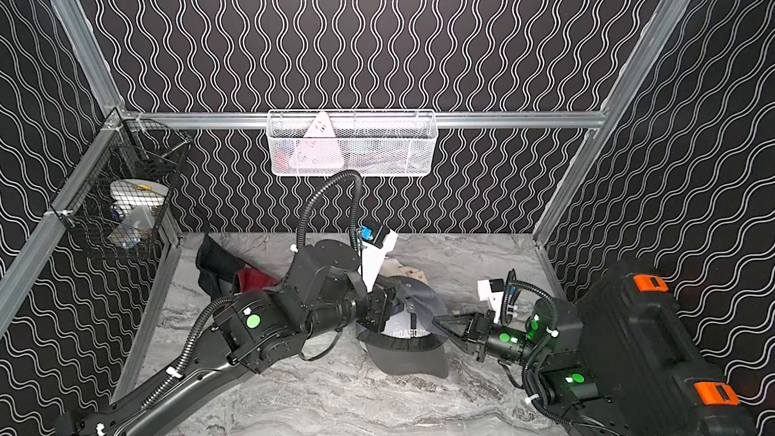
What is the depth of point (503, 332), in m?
0.644
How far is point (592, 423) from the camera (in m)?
0.506
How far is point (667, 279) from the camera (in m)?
0.764
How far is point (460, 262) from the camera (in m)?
1.168
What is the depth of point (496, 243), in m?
1.213
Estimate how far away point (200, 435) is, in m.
0.849
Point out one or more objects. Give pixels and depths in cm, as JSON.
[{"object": "black orange tool case", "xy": [631, 321], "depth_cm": 76.0}]
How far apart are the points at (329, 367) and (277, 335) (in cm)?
56.5
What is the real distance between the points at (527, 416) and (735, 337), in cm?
39.6
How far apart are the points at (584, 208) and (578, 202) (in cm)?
3.2
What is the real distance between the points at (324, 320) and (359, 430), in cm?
48.7
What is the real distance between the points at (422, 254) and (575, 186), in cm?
46.2
